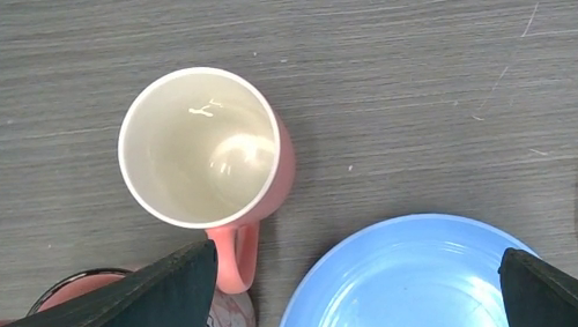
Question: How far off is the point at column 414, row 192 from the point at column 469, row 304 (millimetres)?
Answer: Straight line: 84 millimetres.

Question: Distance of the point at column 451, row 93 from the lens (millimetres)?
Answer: The depth is 343 millimetres.

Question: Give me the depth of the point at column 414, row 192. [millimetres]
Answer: Depth: 336 millimetres.

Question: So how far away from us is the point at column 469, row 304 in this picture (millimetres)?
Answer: Depth: 312 millimetres.

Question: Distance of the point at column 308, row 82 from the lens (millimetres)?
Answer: About 362 millimetres from the camera.

